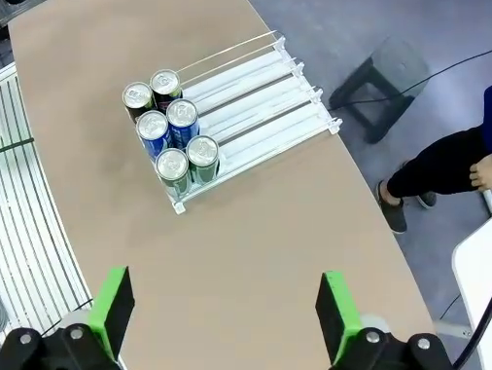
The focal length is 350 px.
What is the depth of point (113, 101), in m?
0.723
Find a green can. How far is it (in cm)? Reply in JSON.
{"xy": [173, 170], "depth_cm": 54.2}
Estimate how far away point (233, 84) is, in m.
0.732
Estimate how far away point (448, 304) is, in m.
1.486
